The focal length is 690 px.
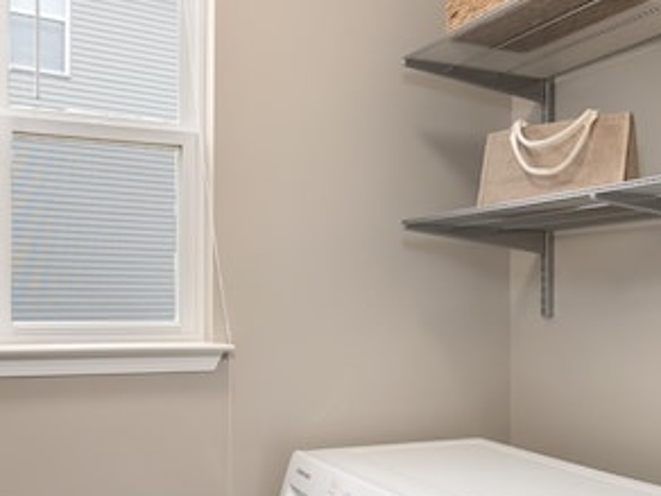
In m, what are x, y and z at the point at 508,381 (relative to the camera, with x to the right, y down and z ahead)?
(0.53, 0.42, 2.26)

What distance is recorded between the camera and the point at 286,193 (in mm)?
1908

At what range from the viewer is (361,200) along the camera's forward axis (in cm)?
204

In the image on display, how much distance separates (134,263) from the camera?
1.75 m

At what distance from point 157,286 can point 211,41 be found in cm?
65

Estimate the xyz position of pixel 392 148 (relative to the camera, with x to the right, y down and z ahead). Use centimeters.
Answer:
(16, -28, 210)

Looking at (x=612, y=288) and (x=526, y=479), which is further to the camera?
(x=612, y=288)

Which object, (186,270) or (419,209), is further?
(419,209)

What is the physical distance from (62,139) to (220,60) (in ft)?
1.52

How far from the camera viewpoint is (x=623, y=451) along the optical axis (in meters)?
1.90

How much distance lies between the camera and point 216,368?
176 centimetres

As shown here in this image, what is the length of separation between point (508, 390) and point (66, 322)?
1.37m

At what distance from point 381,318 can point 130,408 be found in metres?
0.78

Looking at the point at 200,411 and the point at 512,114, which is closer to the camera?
the point at 200,411

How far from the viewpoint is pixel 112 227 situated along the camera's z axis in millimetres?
1730

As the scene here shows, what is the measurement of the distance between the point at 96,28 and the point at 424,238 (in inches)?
43.3

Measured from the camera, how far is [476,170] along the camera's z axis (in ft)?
7.37

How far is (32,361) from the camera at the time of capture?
151 cm

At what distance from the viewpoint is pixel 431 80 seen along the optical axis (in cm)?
219

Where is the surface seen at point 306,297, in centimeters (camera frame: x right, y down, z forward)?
(-7, 14, 192)

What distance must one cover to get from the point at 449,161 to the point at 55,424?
54.0 inches
